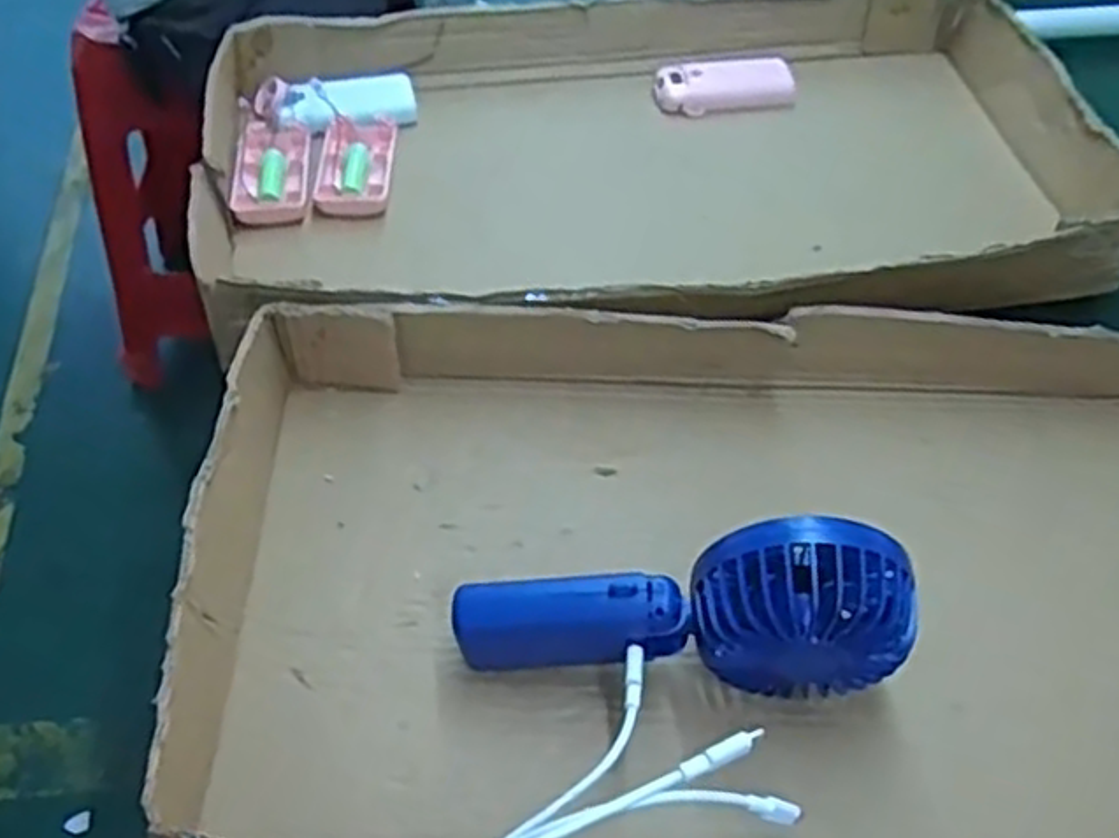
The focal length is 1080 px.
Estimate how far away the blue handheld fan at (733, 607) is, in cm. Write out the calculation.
Opposite edges: (451, 604), (919, 607)
Physical span ≈ 19.6 cm
Apparent span = sqrt((919 - 451)^2 + (607 - 604)^2) = 468 px
Distance from the camera = focal length * physical span / apparent span = 1080 * 19.6 / 468 = 45.2 cm
